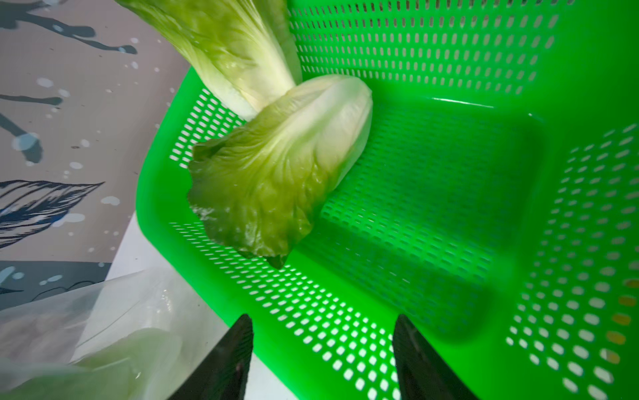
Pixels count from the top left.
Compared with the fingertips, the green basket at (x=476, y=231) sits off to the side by 13 cm to the right.
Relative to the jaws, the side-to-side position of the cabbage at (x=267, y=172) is 4 cm to the left.
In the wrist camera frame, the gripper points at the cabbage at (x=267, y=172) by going up.
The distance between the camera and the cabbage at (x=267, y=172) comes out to 17 cm.
